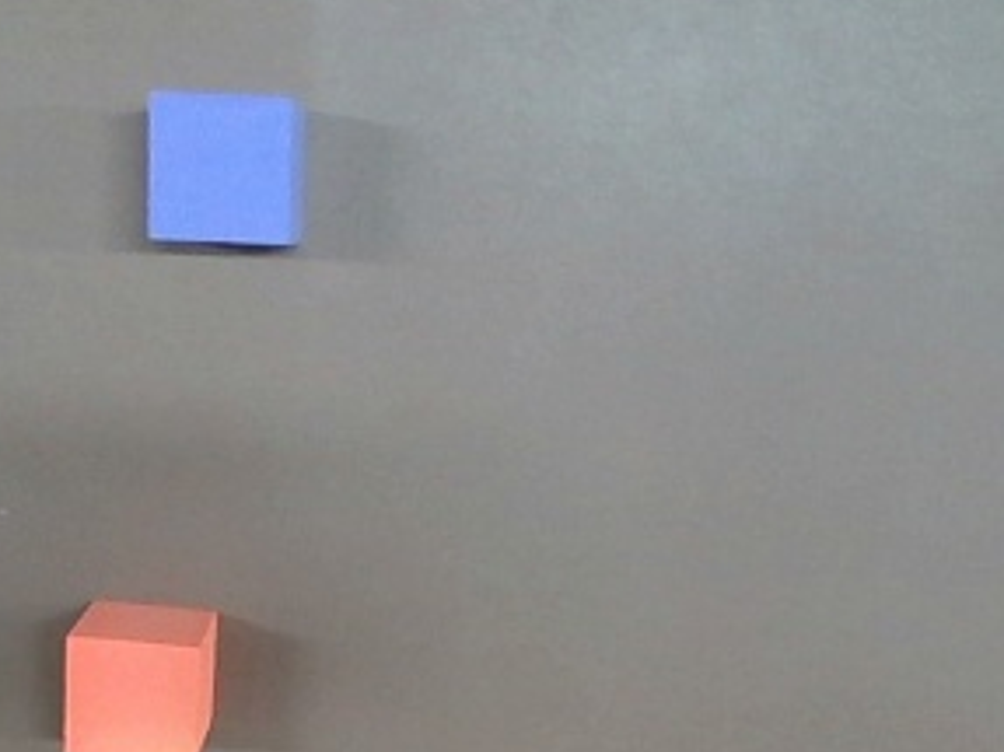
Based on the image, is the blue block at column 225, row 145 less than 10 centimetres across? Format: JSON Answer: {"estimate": true}
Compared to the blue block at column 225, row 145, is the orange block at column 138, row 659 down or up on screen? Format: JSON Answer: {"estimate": "down"}
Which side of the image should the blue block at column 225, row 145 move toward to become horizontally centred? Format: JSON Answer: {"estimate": "right"}
